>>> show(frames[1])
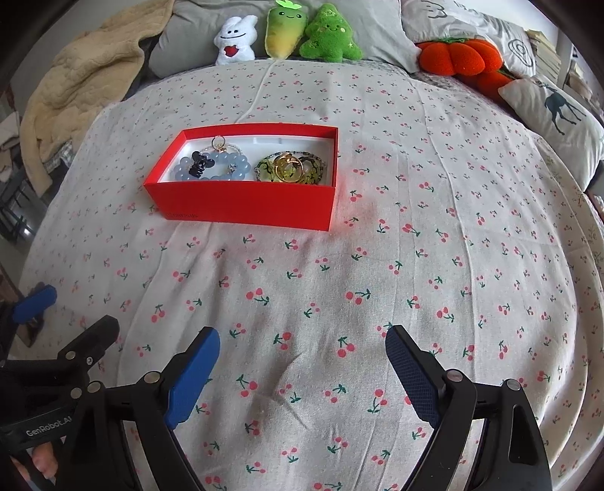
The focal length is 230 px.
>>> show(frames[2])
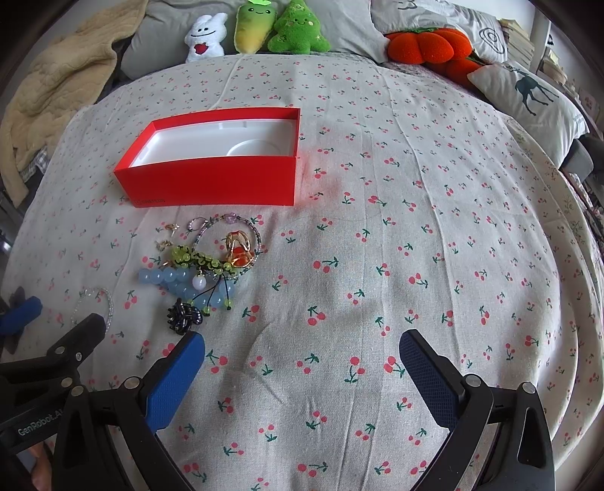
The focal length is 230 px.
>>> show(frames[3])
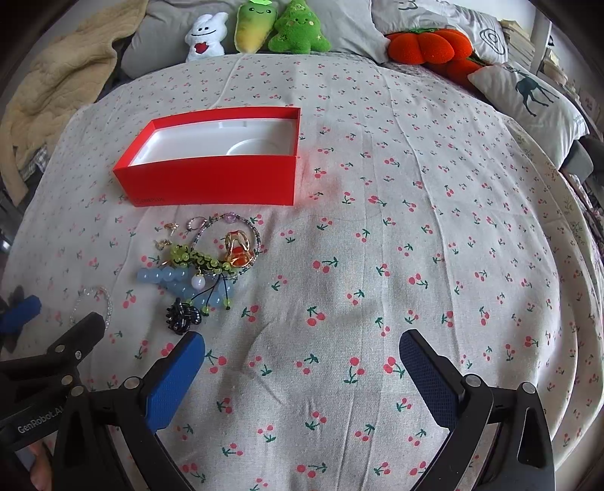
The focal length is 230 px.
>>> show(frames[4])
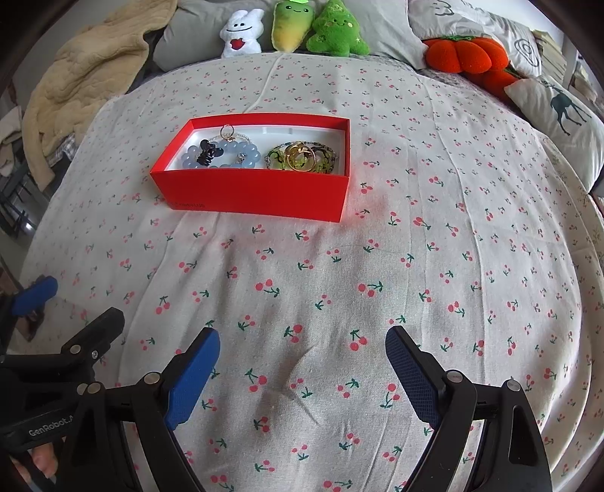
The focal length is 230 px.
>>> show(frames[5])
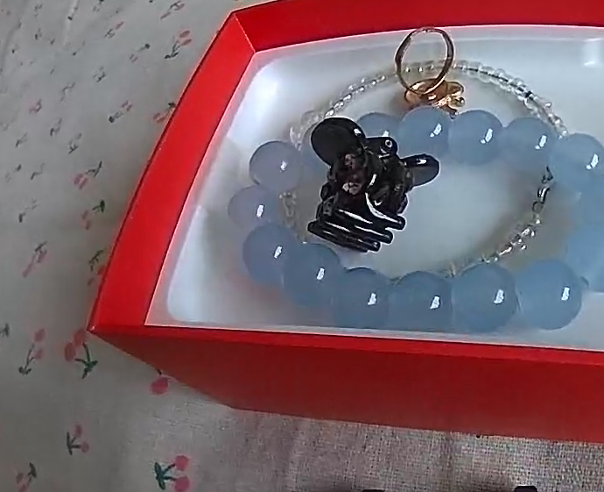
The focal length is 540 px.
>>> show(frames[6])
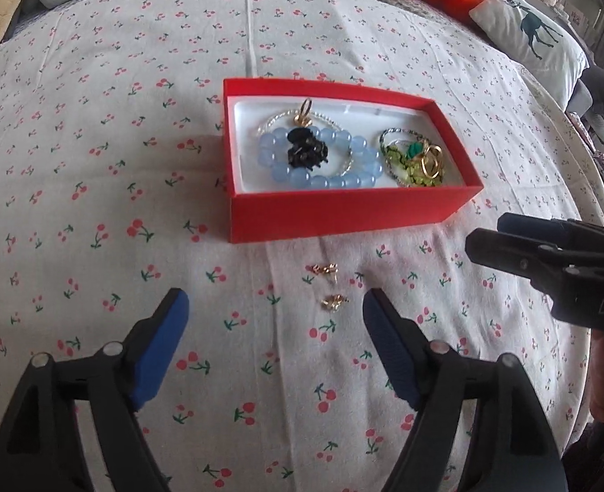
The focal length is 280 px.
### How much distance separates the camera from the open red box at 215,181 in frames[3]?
Around 7.1 inches.

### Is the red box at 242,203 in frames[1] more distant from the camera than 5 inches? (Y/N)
Y.

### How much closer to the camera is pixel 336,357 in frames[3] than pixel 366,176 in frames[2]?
3.6 inches.

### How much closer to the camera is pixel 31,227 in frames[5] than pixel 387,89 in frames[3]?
4.0 inches.

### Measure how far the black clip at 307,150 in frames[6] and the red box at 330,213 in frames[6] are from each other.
Around 1.5 inches.

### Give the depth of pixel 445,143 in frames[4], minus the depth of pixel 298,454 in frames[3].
6.2 inches.

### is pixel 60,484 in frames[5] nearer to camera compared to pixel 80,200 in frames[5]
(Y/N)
Y.

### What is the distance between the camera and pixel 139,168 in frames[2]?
Around 6.1 inches.

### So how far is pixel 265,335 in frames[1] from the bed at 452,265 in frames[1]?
Around 6.9 inches.

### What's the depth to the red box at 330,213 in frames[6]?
Around 6.1 inches.

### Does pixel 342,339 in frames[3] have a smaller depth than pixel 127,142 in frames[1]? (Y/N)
Y.

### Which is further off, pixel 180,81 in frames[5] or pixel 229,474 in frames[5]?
Pixel 180,81 in frames[5].

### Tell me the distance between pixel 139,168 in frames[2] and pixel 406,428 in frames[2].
Around 11.5 inches.

